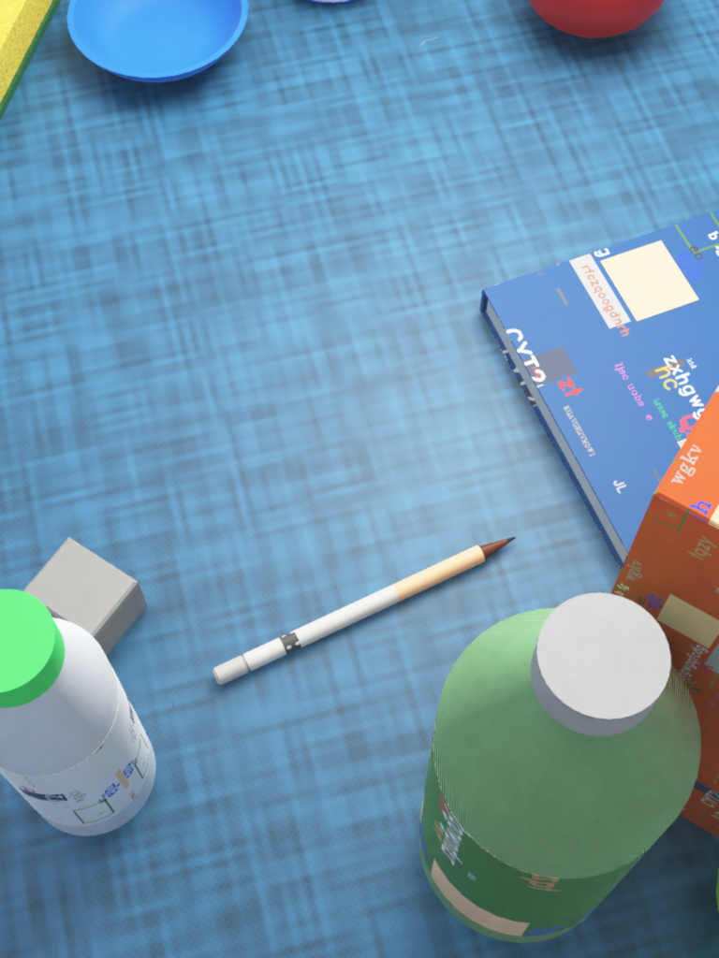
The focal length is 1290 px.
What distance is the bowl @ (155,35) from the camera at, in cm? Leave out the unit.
63.7
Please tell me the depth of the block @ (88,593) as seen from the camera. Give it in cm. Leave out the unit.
47.5
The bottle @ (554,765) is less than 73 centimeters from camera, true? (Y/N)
Y
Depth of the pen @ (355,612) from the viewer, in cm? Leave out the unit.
49.0
